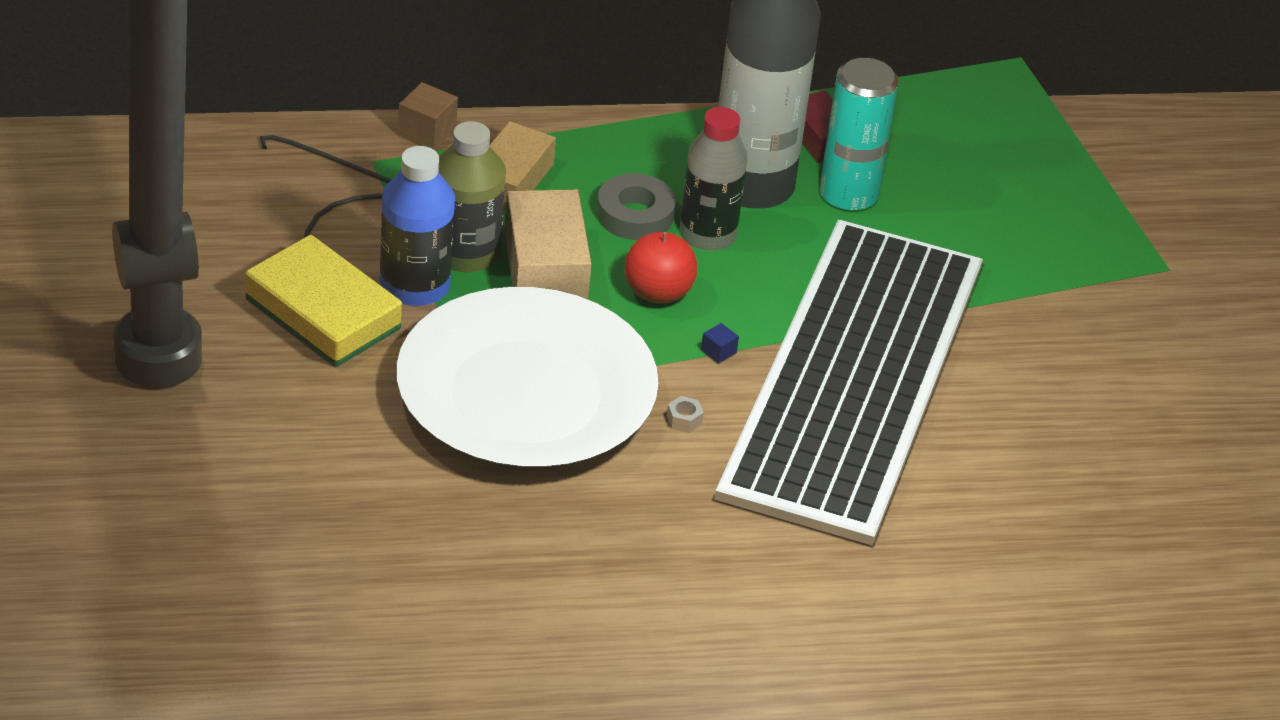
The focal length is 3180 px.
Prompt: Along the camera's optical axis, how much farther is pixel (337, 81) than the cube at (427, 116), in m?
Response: I'd say 1.33 m.

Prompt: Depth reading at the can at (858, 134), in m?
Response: Looks like 2.72 m.

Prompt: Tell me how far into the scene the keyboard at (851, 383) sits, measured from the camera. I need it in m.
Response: Its depth is about 2.59 m.

